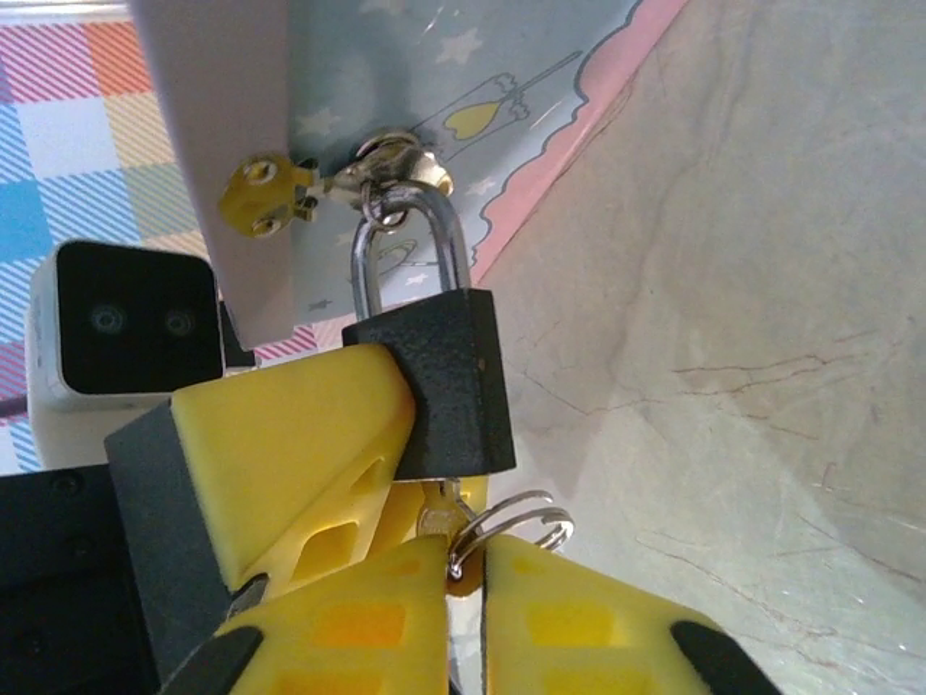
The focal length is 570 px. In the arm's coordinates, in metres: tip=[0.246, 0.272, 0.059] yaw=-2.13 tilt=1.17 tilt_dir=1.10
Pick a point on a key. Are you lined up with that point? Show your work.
Key: at (437, 510)
Where the gripper would land if it went straight down: (696, 478)
Gap right in the image ≈ -0.008 m
Gap up in the image ≈ 0.005 m (measured parallel to the ground, though from here the point appears below the landing spot)
Image right, in the arm's axes = (cos(yaw), sin(yaw)) = (cos(-2.13), sin(-2.13)) = (-0.531, -0.848)
Image up, in the arm's axes = (-sin(yaw), cos(yaw)) = (0.848, -0.531)
Move = gap right × image right + gap up × image up = -0.008 × (-0.531, -0.848) + 0.005 × (0.848, -0.531) = (0.008, 0.004) m
Target = tip + move = (0.246, 0.272) + (0.008, 0.004) = (0.254, 0.276) m
Length of the move = √(0.008² + 0.004²) = 0.009 m
Lined up (within 0.02 m)? 0.009 < 0.02, so yes
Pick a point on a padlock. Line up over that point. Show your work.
Padlock: at (442, 380)
Where the gripper would land if it went straight down: (696, 478)
Gap right in the image ≈ -0.011 m
Gap up in the image ≈ 0.029 m
Image right, in the arm's axes = (cos(yaw), sin(yaw)) = (cos(-2.13), sin(-2.13)) = (-0.531, -0.848)
Image up, in the arm's axes = (-sin(yaw), cos(yaw)) = (0.848, -0.531)
Move = gap right × image right + gap up × image up = -0.011 × (-0.531, -0.848) + 0.029 × (0.848, -0.531) = (0.030, -0.006) m
Target = tip + move = (0.246, 0.272) + (0.030, -0.006) = (0.276, 0.266) m
Length of the move = √(0.030² + (-0.006)²) = 0.031 m
Already lined up (within 0.02 m)? 0.031 ≥ 0.02, so no
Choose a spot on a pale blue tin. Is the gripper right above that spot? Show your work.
Pale blue tin: at (478, 74)
Where the gripper would land if it went straight down: (696, 478)
Gap right in the image ≈ -0.033 m
Gap up in the image ≈ 0.069 m
Image right, in the arm's axes = (cos(yaw), sin(yaw)) = (cos(-2.13), sin(-2.13)) = (-0.531, -0.848)
Image up, in the arm's axes = (-sin(yaw), cos(yaw)) = (0.848, -0.531)
Move = gap right × image right + gap up × image up = -0.033 × (-0.531, -0.848) + 0.069 × (0.848, -0.531) = (0.076, -0.009) m
Target = tip + move = (0.246, 0.272) + (0.076, -0.009) = (0.322, 0.263) m
Length of the move = √(0.076² + (-0.009)²) = 0.077 m
Lined up (within 0.02 m)? 0.077 ≥ 0.02, so no
